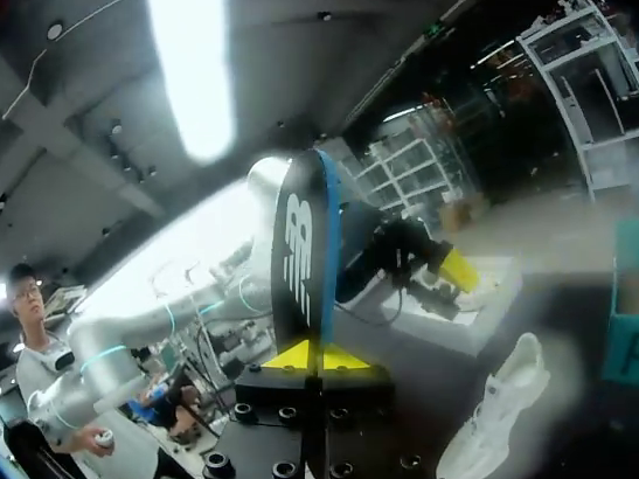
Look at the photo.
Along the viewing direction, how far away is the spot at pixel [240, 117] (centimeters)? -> 347.4 centimeters
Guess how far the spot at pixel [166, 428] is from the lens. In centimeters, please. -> 154.2 centimeters
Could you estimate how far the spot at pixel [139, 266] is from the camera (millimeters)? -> 3739 millimeters
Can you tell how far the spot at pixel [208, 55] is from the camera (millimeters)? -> 1002 millimeters
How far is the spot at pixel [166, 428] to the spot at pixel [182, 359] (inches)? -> 34.7 inches
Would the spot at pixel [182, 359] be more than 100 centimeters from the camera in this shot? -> Yes
